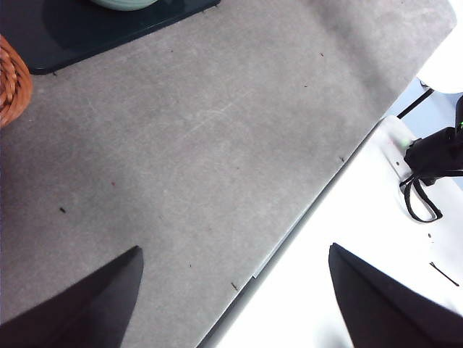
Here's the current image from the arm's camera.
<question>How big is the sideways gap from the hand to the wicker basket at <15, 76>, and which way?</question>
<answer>I'd say 14.5 centimeters left.</answer>
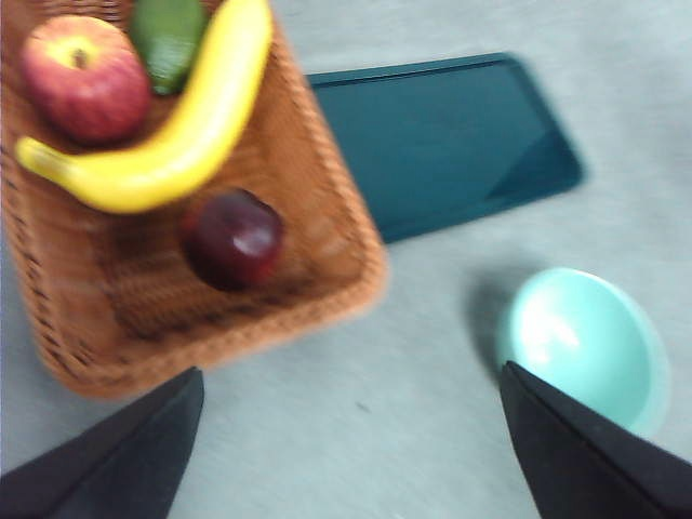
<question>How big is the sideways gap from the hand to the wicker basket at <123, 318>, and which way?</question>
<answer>I'd say 14.3 centimeters left.</answer>
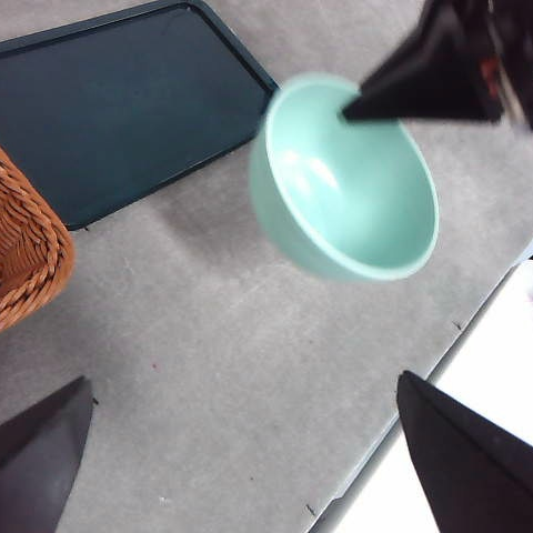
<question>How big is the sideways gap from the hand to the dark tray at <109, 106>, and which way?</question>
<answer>I'd say 11.3 centimeters left.</answer>
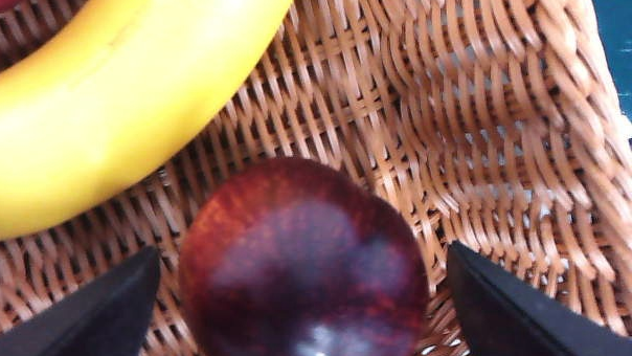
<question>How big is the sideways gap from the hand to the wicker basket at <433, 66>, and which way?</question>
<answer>I'd say 3.7 centimeters right.</answer>
